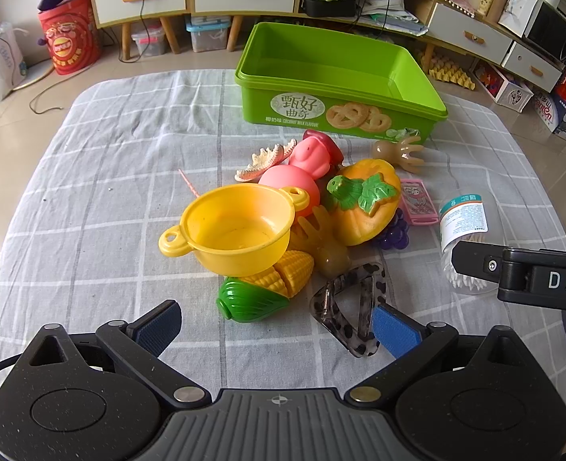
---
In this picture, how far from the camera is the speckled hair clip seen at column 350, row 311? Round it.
approx. 0.22 m
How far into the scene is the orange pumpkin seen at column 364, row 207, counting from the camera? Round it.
approx. 0.23 m
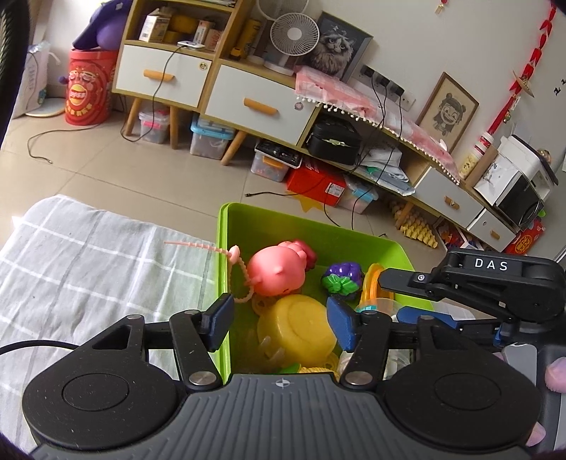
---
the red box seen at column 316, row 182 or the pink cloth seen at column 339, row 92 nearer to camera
the pink cloth
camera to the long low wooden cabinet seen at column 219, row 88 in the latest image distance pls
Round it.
approx. 0.77 m
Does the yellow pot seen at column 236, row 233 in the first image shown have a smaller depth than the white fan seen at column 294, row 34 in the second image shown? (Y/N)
Y
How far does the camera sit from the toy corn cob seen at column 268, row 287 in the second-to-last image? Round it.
approx. 0.20 m
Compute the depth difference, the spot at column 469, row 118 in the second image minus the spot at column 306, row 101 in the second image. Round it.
approx. 0.22 m
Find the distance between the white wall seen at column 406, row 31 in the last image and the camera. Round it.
approx. 0.79 m
